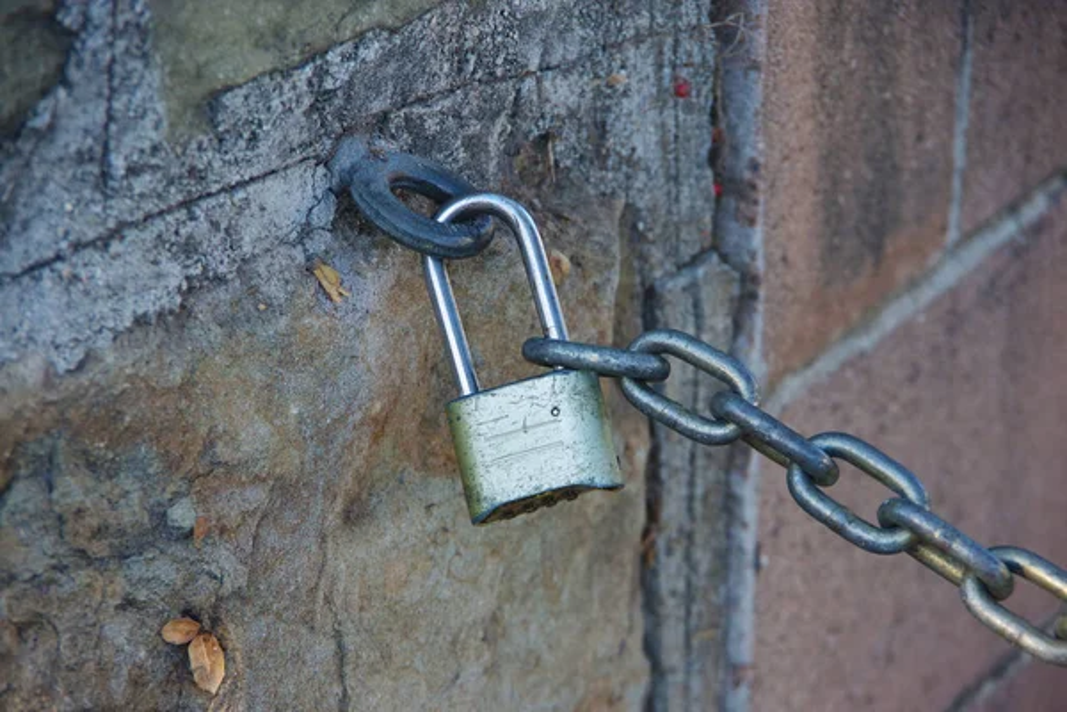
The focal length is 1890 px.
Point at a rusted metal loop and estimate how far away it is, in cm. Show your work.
Pixel: (399, 216)
Opposite edges: (335, 153), (484, 248)
Size in pixels = √((484 - 335)² + (248 - 153)²) = 177 px
True size ≈ 5.8 cm
Depth = focal length · true size / size in pixels = 1890 · 5.8 / 177 = 61.9 cm
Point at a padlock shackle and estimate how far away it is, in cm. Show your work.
Pixel: (532, 275)
Opposite edges: (465, 394), (511, 200)
Size in pixels = √((511 - 465)² + (394 - 200)²) = 199 px
True size ≈ 6.6 cm
Depth = focal length · true size / size in pixels = 1890 · 6.6 / 199 = 62.7 cm
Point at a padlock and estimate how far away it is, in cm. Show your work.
Pixel: (527, 412)
Opposite edges: (477, 194), (545, 504)
Size in pixels = √((545 - 477)² + (504 - 194)²) = 317 px
True size ≈ 10.2 cm
Depth = focal length · true size / size in pixels = 1890 · 10.2 / 317 = 60.8 cm
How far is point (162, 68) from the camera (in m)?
0.566
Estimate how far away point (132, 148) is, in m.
0.564
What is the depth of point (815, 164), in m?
0.769
